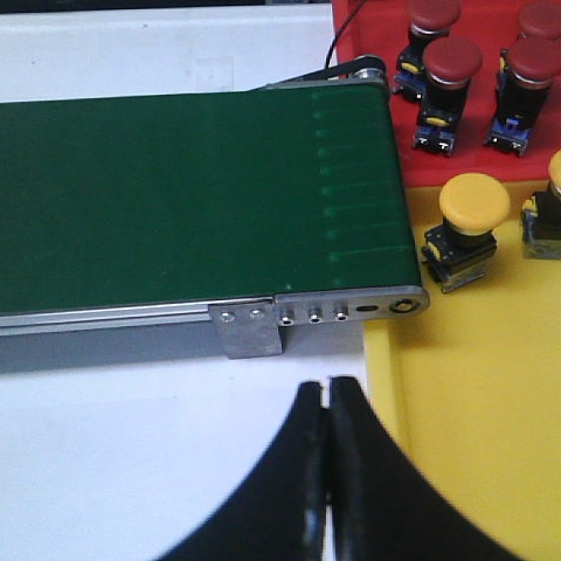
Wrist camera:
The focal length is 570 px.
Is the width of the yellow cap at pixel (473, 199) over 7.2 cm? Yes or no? No.
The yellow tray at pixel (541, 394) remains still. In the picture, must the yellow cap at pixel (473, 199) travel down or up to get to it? down
